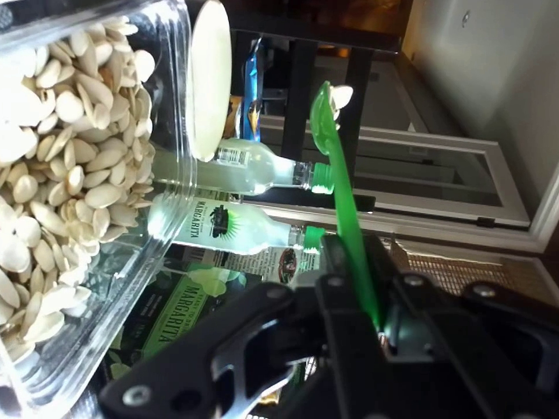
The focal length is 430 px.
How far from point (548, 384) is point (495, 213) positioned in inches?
101.18

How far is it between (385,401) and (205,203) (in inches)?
13.39

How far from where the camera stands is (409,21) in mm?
5157

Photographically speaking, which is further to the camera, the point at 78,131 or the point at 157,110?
the point at 157,110

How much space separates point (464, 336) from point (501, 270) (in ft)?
7.91

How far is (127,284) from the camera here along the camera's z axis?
0.723 feet

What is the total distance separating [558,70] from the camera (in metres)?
2.33

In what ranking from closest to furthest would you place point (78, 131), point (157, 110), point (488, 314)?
point (488, 314) → point (78, 131) → point (157, 110)

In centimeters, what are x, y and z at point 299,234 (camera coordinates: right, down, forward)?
(1.9, 2.4, 40.1)

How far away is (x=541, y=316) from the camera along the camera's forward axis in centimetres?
10.8

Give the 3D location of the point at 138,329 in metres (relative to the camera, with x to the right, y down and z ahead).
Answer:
(-0.112, 0.096, 0.339)

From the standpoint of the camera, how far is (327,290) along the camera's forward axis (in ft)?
0.40

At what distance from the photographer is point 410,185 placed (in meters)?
2.90

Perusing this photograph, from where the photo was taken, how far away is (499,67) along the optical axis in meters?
3.06

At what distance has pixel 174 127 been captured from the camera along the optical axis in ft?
0.86

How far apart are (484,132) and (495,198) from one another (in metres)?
0.80
